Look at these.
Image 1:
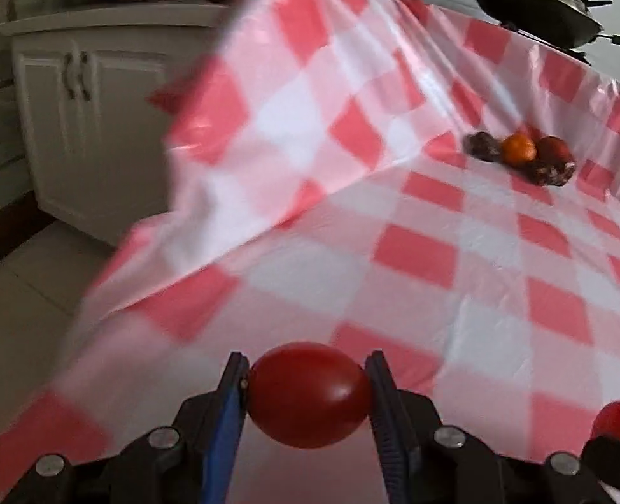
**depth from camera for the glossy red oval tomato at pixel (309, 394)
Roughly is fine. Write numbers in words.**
One hundred two millimetres

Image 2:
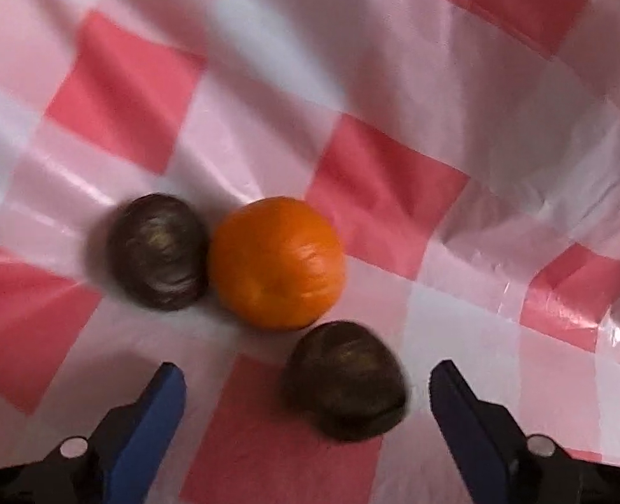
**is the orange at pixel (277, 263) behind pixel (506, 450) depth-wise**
Yes

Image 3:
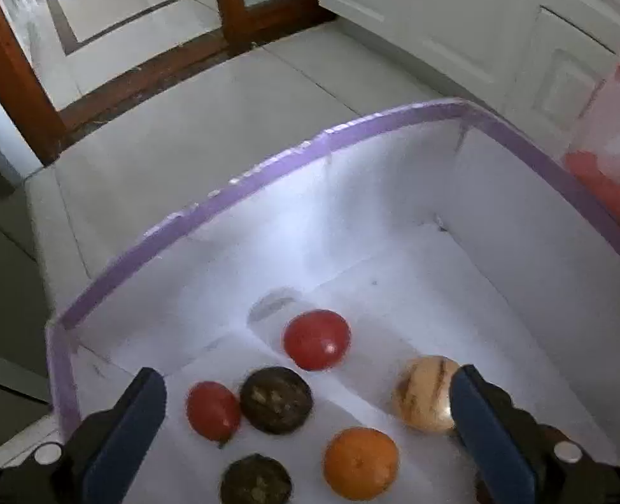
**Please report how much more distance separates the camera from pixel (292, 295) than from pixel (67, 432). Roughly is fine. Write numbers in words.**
One hundred thirty-five millimetres

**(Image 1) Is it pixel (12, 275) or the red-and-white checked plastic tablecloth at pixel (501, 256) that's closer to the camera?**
The red-and-white checked plastic tablecloth at pixel (501, 256)

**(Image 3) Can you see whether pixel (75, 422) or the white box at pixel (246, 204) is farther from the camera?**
The white box at pixel (246, 204)

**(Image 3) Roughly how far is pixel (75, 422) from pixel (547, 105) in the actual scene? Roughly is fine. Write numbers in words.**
Nine hundred fifty-one millimetres

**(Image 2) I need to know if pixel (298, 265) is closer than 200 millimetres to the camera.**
Yes

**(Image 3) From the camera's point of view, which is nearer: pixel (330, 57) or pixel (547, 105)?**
Pixel (547, 105)

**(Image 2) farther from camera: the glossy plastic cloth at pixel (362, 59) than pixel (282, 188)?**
No

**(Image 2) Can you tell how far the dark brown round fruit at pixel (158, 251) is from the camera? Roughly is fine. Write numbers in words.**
One hundred twenty-seven millimetres

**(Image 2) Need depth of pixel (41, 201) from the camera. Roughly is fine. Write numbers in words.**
One hundred fifteen millimetres

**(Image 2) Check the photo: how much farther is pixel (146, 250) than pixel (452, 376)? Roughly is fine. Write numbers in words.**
Twenty-six millimetres

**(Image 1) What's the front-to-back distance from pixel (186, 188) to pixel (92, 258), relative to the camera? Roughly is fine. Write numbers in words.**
Nine hundred ninety-five millimetres

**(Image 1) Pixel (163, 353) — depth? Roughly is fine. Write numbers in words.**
One hundred seventy-two millimetres

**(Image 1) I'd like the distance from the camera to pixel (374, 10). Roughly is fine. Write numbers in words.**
Three hundred thirty-one millimetres

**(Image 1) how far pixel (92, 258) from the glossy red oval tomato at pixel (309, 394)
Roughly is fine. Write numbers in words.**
One thousand three hundred seventeen millimetres

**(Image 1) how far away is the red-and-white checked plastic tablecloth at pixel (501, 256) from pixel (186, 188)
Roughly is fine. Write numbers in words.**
Two hundred thirty-one millimetres

